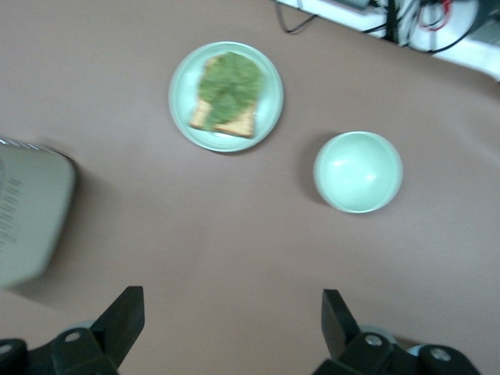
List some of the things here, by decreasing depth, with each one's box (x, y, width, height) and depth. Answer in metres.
1. mint green plate: [169, 41, 115, 111], 0.557 m
2. mint green bowl: [313, 131, 90, 82], 0.543 m
3. bread slice: [190, 56, 67, 82], 0.542 m
4. green lettuce leaf: [199, 52, 64, 78], 0.538 m

